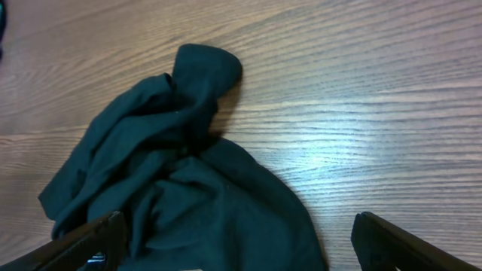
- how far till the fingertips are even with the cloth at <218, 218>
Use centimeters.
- 11 cm
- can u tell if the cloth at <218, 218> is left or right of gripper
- left
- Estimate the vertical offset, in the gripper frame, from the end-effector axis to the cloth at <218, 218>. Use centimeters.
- 10 cm down
